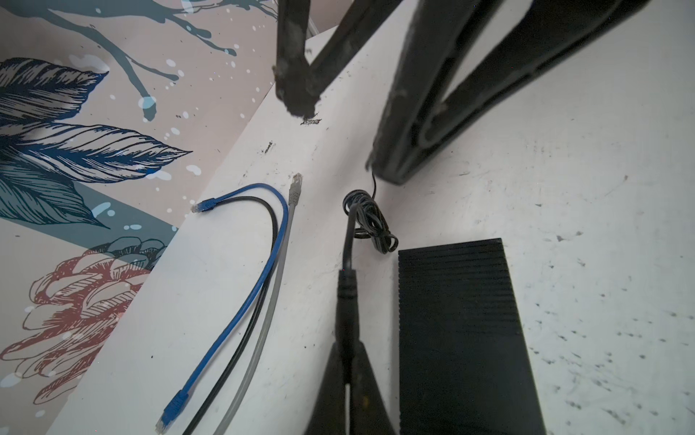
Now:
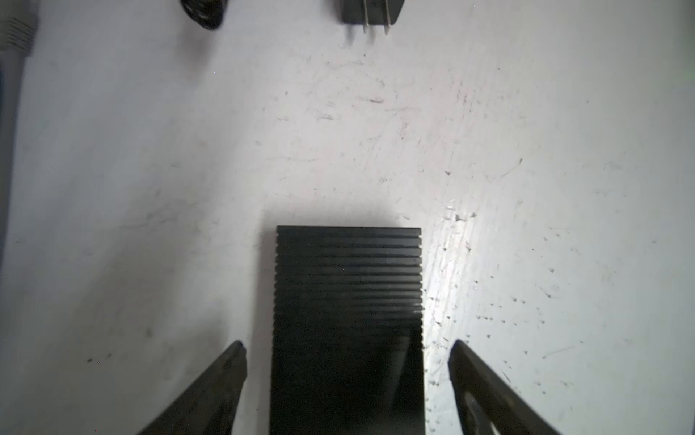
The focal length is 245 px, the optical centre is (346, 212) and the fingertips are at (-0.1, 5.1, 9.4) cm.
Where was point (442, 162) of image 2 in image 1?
[531, 198]
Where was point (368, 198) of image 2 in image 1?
[467, 235]
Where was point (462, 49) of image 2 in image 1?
[531, 120]
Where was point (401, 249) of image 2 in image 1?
[485, 253]
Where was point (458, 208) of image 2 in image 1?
[558, 230]
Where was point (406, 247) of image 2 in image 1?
[489, 251]
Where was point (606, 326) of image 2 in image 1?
out of view
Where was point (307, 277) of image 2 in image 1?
[418, 278]
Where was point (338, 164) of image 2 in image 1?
[441, 218]
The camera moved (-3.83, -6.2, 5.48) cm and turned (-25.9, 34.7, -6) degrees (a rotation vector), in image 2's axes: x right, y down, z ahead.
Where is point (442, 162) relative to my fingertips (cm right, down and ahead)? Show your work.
In image 1: (531, 198)
Lens distortion: small
Corrected for the turn = (531, 198) rotated by (25.9, -34.7, 6) degrees = (369, 100)
Shift in x = 369 - 442 = -73 px
Pixels from centre = 369 - 346 = 23 px
Depth = (focal length * move right - pixels from centre * move ahead) / shift = (245 * (-3.83) - 23 * 5.48) / (-73) = (-938.35 - 126.04) / (-73) = -1064.39 / (-73) = 14.6 cm
Right of the camera: about 5.7 cm
Down from the camera: about -2.8 cm
From the fingertips = (right, down, depth) - fingertips = (5.7, -2.8, 14.6) - (-0.1, 5.1, 9.4) = (5.8, -7.9, 5.2) cm
Is that point where the fingertips would close? no
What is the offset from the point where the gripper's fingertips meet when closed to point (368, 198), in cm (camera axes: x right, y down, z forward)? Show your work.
In image 1: (467, 235)
Lens distortion: small
Corrected for the turn = (467, 235) rotated by (25.9, -34.7, 6) degrees = (313, 125)
Shift in y = 125 - 198 = -73 px
Pixels from centre = 125 - 212 = -87 px
Depth = (focal length * move down - pixels from centre * move ahead) / shift = (245 * (-6.2) - (-87) * 5.48) / (-73) = (-1519 - (-476.76)) / (-73) = -1042.24 / (-73) = 14.3 cm
Right of the camera = (x - centre x) * depth / focal length = (368 - 346) * 14.3 / 245 = 1.3 cm
Down from the camera = (y - centre y) * depth / focal length = (198 - 212) * 14.3 / 245 = -0.8 cm
From the fingertips = (right, down, depth) - fingertips = (1.3, -0.8, 14.3) - (-0.1, 5.1, 9.4) = (1.4, -5.9, 4.9) cm
Is that point where the fingertips would close? no
